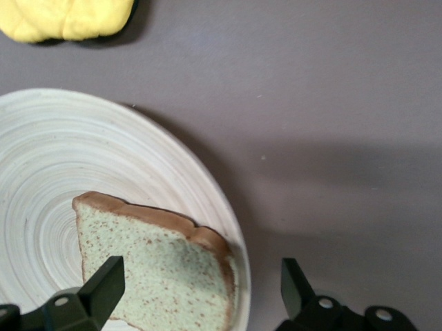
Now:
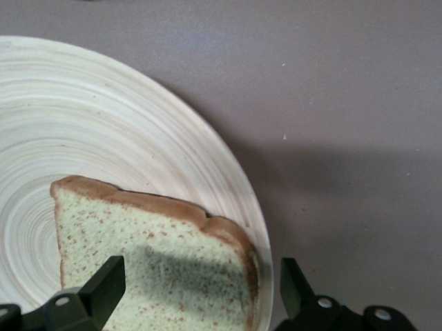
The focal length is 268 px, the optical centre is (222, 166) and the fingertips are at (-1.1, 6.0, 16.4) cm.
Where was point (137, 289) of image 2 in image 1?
[141, 285]
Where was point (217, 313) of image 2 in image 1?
[202, 306]
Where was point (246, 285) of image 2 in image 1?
[224, 283]
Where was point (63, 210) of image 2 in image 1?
[83, 220]
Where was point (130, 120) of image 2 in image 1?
[131, 148]
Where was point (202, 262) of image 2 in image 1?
[188, 264]
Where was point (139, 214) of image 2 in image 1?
[140, 224]
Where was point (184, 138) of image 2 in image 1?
[173, 164]
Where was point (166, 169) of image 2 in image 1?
[161, 187]
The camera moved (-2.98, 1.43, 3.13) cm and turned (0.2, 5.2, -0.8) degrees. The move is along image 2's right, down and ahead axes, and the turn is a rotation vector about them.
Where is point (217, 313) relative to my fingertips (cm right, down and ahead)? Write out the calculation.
Match in image 1: (202, 306)
Lens distortion: small
Corrected for the turn = (202, 306) rotated by (-0.2, -5.2, 0.8) degrees = (175, 308)
Shift in x = 175 − 217 = -42 px
Pixels from centre = 175 − 222 = -47 px
Depth = (focal length × move right − pixels from centre × move ahead) / shift = (268 × (-2.98) − (-47) × 3.13) / (-42) = (-798.64 − (-147.11)) / (-42) = -651.53 / (-42) = 15.5 cm
Right of the camera = (x − centre x) × depth / focal length = (217 − 222) × 15.5 / 268 = -0.3 cm
Down from the camera = (y − centre y) × depth / focal length = (313 − 166) × 15.5 / 268 = 8.5 cm
Offset = (right, down, depth) − fingertips = (-0.3, 8.5, 15.5) − (-1.1, 6.0, 16.4) = (0.8, 2.5, -0.9) cm
Is that point where the fingertips would close? no
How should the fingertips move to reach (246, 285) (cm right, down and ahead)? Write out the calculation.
Match in image 1: (224, 283)
Lens distortion: small
Corrected for the turn = (224, 283) rotated by (-0.2, -5.2, 0.8) degrees = (198, 284)
Shift in x = 198 − 246 = -48 px
Pixels from centre = 198 − 222 = -24 px
Depth = (focal length × move right − pixels from centre × move ahead) / shift = (268 × (-2.98) − (-24) × 3.13) / (-48) = (-798.64 − (-75.12)) / (-48) = -723.52 / (-48) = 15.1 cm
Right of the camera = (x − centre x) × depth / focal length = (246 − 222) × 15.1 / 268 = 1.4 cm
Down from the camera = (y − centre y) × depth / focal length = (285 − 166) × 15.1 / 268 = 6.7 cm
Offset = (right, down, depth) − fingertips = (1.4, 6.7, 15.1) − (-1.1, 6.0, 16.4) = (2.5, 0.7, -1.3) cm
Is that point where the fingertips would close? maybe
